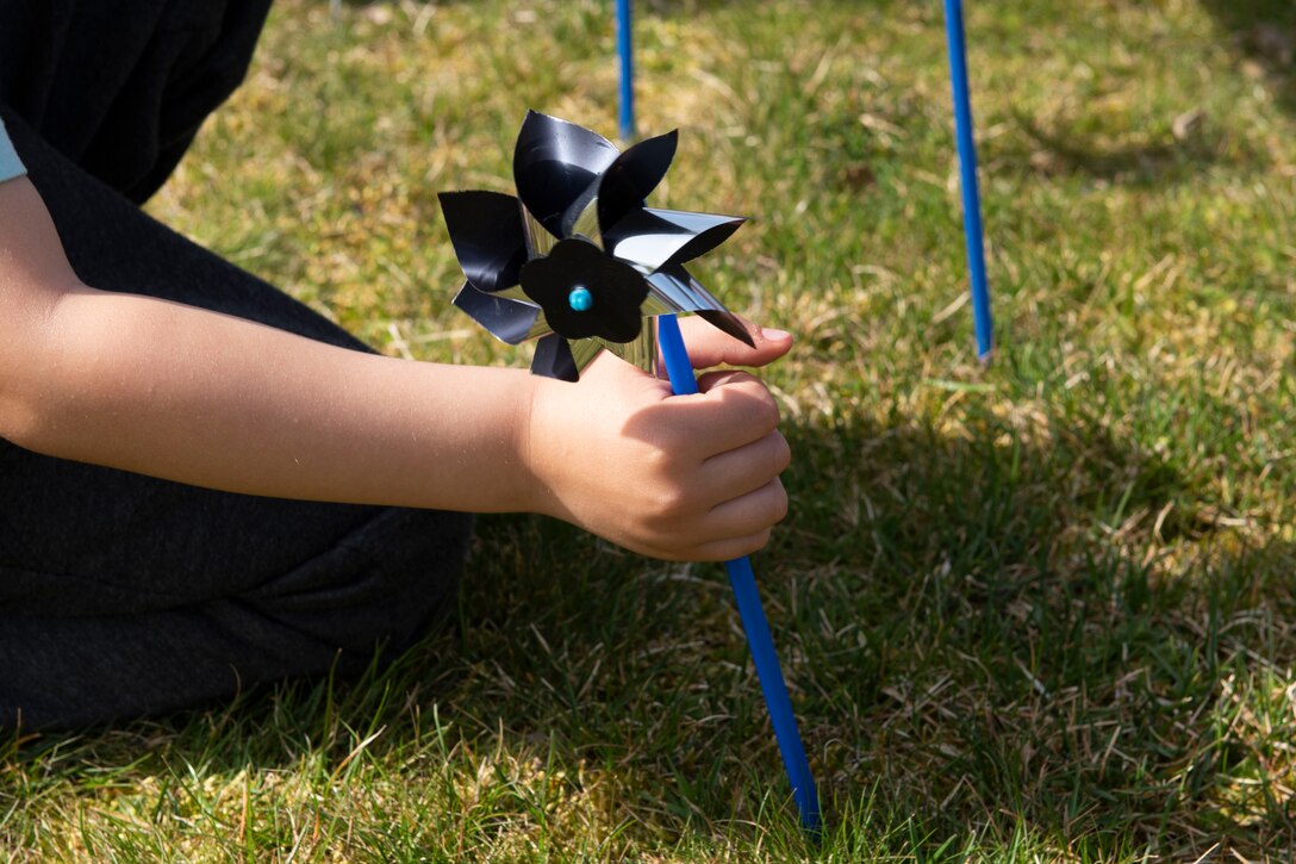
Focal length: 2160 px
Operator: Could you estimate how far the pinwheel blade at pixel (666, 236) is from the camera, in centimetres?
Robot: 63.1 cm
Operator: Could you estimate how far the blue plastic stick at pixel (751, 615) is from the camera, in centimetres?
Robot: 69.8 cm
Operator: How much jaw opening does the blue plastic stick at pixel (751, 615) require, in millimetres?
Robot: 8 mm
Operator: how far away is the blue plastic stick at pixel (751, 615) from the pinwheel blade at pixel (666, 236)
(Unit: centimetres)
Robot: 13.7 cm
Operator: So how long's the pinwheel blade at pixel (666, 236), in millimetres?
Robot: 42 mm
